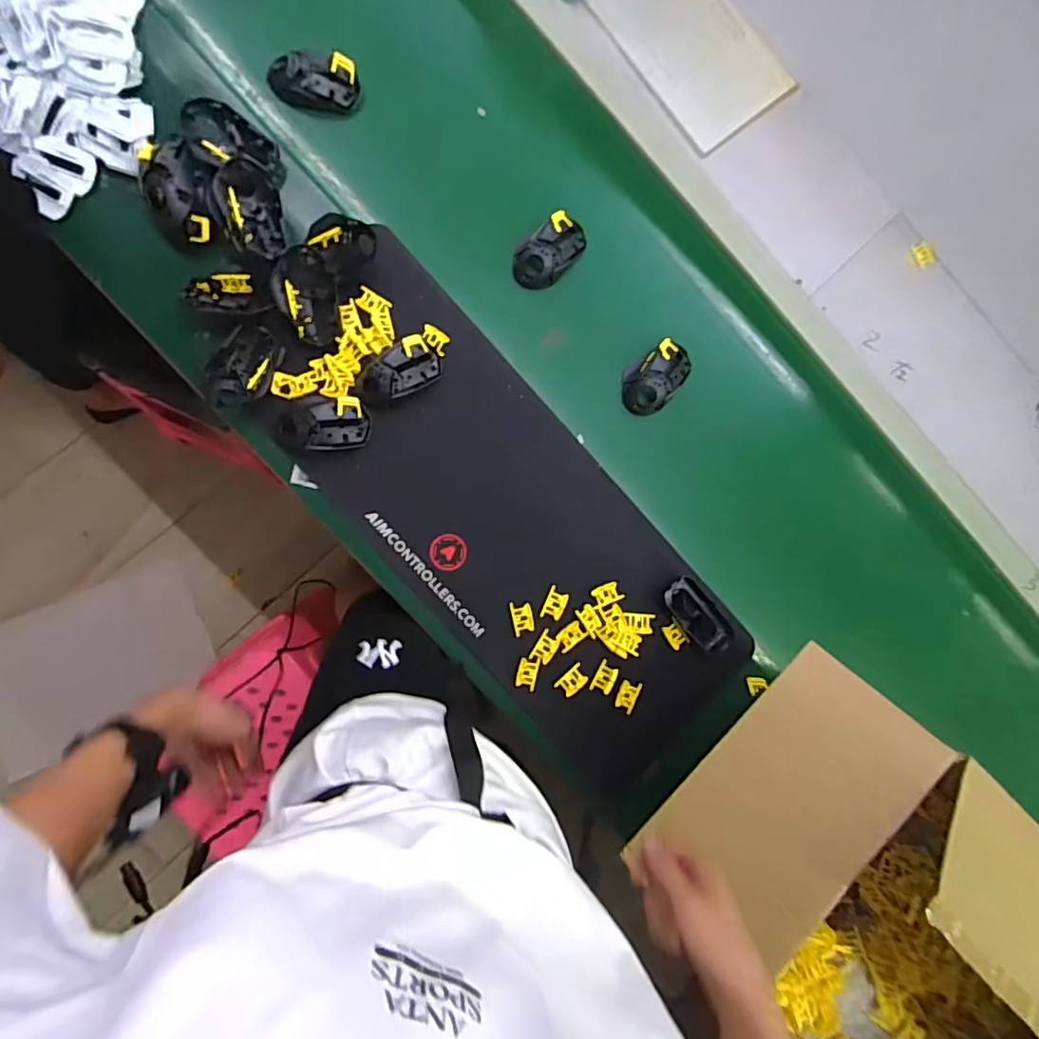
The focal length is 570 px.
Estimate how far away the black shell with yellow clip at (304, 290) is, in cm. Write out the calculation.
Edges: (279, 257), (332, 345)
True size: about 13.1 cm
Apparent size = sqrt((332 - 279)^2 + (345 - 257)^2) = 103 px
Depth = focal length * true size / apparent size = 570 * 13.1 / 103 = 72.5 cm
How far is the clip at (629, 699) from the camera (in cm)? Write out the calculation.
Edges: (640, 683), (626, 714)
True size: about 4.6 cm
Apparent size = sqrt((640 - 626)^2 + (714 - 683)^2) = 34 px
Depth = focal length * true size / apparent size = 570 * 4.6 / 34 = 77.1 cm
